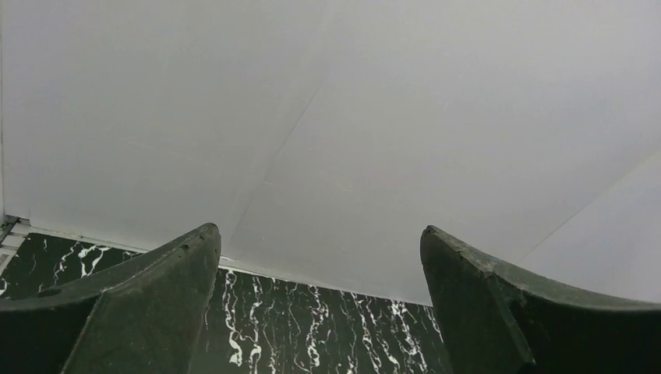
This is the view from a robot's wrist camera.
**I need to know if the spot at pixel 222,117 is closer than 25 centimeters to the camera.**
no

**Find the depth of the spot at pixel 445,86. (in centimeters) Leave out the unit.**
60

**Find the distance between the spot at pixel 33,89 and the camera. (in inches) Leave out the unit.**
19

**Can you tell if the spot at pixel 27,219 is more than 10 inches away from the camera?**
yes

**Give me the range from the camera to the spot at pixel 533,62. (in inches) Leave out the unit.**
24

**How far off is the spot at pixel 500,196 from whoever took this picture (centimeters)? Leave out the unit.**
80

